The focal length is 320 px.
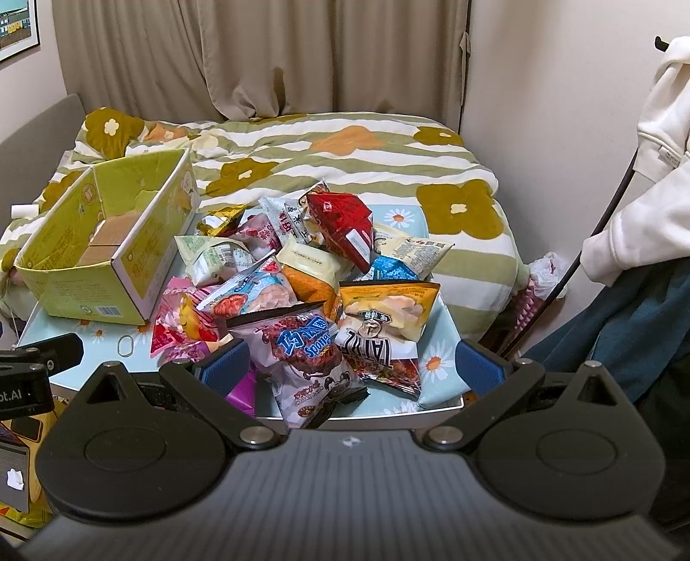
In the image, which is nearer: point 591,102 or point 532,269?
point 591,102

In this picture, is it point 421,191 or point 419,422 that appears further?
point 421,191

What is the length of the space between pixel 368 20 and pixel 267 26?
454 mm

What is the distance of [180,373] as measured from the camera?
8.0 cm

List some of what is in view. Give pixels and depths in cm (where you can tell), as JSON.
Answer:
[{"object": "yellow-topped bag", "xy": [384, 319], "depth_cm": 31.4}, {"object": "rubber band", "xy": [125, 345]}, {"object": "daisy-print cloth", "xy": [436, 358], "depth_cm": 33.2}, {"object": "empty yellow-green cardboard box", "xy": [99, 259]}]

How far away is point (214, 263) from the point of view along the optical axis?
1.196 feet

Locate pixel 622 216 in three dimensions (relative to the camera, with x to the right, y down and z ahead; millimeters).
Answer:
(289, -54, 246)

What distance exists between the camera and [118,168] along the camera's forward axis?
49.4cm

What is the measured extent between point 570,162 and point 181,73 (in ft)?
5.491

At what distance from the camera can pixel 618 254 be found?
0.797ft

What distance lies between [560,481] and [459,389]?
274mm

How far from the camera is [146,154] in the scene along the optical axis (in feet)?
1.629

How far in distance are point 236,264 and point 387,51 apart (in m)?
1.341

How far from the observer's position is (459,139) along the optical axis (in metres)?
1.218

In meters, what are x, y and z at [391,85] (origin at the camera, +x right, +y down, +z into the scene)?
(0.201, -0.877, 1.358)

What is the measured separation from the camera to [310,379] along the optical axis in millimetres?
258

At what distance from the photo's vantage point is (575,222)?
0.730 m

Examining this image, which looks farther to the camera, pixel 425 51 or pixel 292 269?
pixel 425 51
